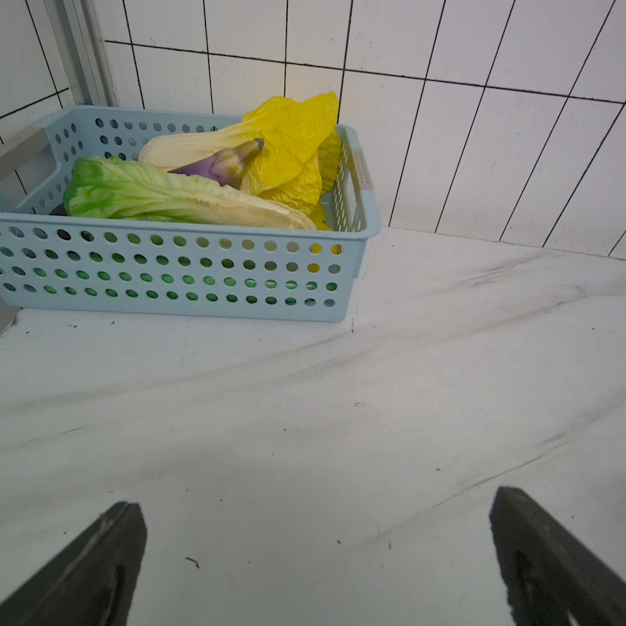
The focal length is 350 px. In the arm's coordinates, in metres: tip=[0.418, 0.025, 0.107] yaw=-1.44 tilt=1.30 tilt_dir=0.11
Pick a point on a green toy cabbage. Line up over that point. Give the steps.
Green toy cabbage: pixel (158, 196)
Going straight down, the gripper lands at: (274, 595)
Gap right in the picture ≈ -0.090 m
Gap up in the picture ≈ 0.189 m
Picture right, in the arm's axes = (cos(yaw), sin(yaw)) = (cos(-1.44), sin(-1.44)) = (0.130, -0.991)
Picture up, in the arm's axes = (-sin(yaw), cos(yaw)) = (0.991, 0.130)
Move = gap right * picture right + gap up * picture up = -0.090 * (0.130, -0.991) + 0.189 * (0.991, 0.130) = (0.176, 0.114) m
Target = tip + move = (0.418, 0.025) + (0.176, 0.114) = (0.594, 0.139) m
Distance to move = sqrt(0.176^2 + 0.114^2) = 0.210 m
Already lined up (within 0.02 m)? 0.210 >= 0.02, so no
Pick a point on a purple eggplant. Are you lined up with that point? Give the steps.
Purple eggplant: pixel (230, 163)
Going straight down, the gripper lands at: (274, 595)
Gap right in the picture ≈ -0.051 m
Gap up in the picture ≈ 0.264 m
Picture right, in the arm's axes = (cos(yaw), sin(yaw)) = (cos(-1.44), sin(-1.44)) = (0.130, -0.991)
Picture up, in the arm's axes = (-sin(yaw), cos(yaw)) = (0.991, 0.130)
Move = gap right * picture right + gap up * picture up = -0.051 * (0.130, -0.991) + 0.264 * (0.991, 0.130) = (0.255, 0.085) m
Target = tip + move = (0.418, 0.025) + (0.255, 0.085) = (0.673, 0.110) m
Distance to move = sqrt(0.255^2 + 0.085^2) = 0.269 m
Lined up (within 0.02 m)? 0.269 >= 0.02, so no
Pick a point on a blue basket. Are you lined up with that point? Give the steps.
Blue basket: pixel (158, 270)
Going straight down, the gripper lands at: (274, 595)
Gap right in the picture ≈ -0.089 m
Gap up in the picture ≈ 0.164 m
Picture right, in the arm's axes = (cos(yaw), sin(yaw)) = (cos(-1.44), sin(-1.44)) = (0.130, -0.991)
Picture up, in the arm's axes = (-sin(yaw), cos(yaw)) = (0.991, 0.130)
Move = gap right * picture right + gap up * picture up = -0.089 * (0.130, -0.991) + 0.164 * (0.991, 0.130) = (0.151, 0.110) m
Target = tip + move = (0.418, 0.025) + (0.151, 0.110) = (0.569, 0.135) m
Distance to move = sqrt(0.151^2 + 0.110^2) = 0.187 m
Lined up (within 0.02 m)? 0.187 >= 0.02, so no
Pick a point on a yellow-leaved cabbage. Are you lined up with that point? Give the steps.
Yellow-leaved cabbage: pixel (287, 141)
Going straight down, the gripper lands at: (274, 595)
Gap right in the picture ≈ -0.004 m
Gap up in the picture ≈ 0.309 m
Picture right, in the arm's axes = (cos(yaw), sin(yaw)) = (cos(-1.44), sin(-1.44)) = (0.130, -0.991)
Picture up, in the arm's axes = (-sin(yaw), cos(yaw)) = (0.991, 0.130)
Move = gap right * picture right + gap up * picture up = -0.004 * (0.130, -0.991) + 0.309 * (0.991, 0.130) = (0.306, 0.044) m
Target = tip + move = (0.418, 0.025) + (0.306, 0.044) = (0.724, 0.069) m
Distance to move = sqrt(0.306^2 + 0.044^2) = 0.309 m
Lined up (within 0.02 m)? 0.309 >= 0.02, so no
